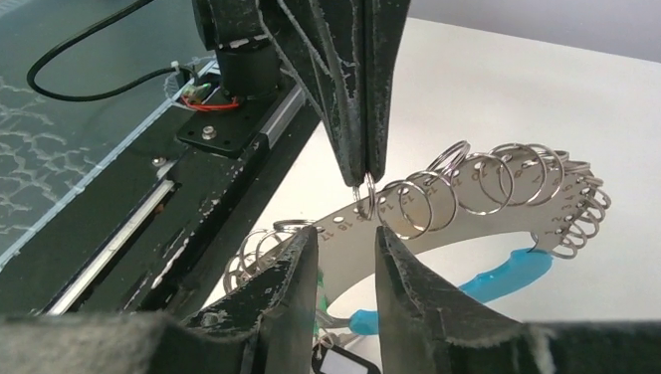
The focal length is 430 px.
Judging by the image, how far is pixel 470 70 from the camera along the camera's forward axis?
1.667 feet

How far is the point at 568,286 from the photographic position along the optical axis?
31.4 cm

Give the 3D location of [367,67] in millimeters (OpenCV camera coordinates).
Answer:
(12, -37, 132)

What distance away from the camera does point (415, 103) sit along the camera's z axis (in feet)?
1.53

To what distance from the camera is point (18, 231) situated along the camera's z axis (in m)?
0.36

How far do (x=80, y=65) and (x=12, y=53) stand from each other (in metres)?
0.10

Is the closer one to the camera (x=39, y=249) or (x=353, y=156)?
(x=353, y=156)

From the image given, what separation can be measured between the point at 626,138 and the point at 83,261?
0.51 meters

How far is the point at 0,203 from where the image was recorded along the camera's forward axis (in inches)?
15.02

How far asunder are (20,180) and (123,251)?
0.14m

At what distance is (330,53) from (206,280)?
260 millimetres

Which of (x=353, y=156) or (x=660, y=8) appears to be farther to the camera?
(x=660, y=8)

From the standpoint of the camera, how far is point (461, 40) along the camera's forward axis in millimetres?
552

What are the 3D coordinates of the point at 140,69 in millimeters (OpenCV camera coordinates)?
(-224, -140, 516)

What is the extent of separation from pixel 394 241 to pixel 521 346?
0.307ft

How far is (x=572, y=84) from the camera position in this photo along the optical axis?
485 millimetres

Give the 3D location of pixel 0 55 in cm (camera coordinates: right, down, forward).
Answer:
(-40.4, -16.2, 54.1)

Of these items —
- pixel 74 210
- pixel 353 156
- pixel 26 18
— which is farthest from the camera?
pixel 26 18

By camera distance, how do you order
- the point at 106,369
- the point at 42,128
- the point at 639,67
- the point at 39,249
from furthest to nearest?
the point at 639,67 > the point at 42,128 > the point at 39,249 > the point at 106,369

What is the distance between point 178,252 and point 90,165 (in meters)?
0.14

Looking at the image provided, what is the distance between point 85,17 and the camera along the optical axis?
60.8 cm

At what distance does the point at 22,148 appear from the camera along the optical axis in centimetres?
42.7

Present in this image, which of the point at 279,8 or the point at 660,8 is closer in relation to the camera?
the point at 279,8
